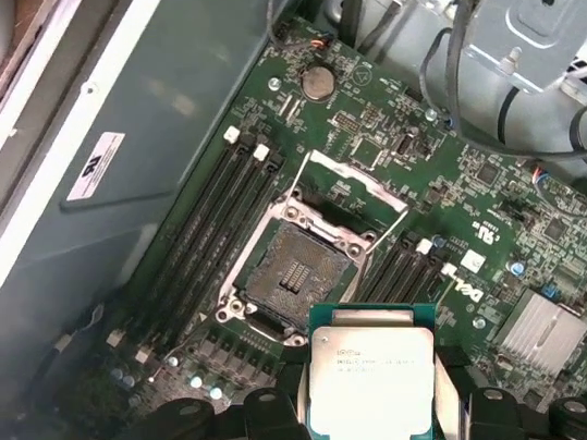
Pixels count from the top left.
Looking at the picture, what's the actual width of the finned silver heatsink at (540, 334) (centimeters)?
4.6 centimeters.
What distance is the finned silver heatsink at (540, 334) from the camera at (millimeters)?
279 millimeters.
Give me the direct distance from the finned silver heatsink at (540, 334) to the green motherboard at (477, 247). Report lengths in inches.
2.7 inches.
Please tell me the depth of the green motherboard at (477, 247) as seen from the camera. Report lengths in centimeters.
28.5 centimeters.
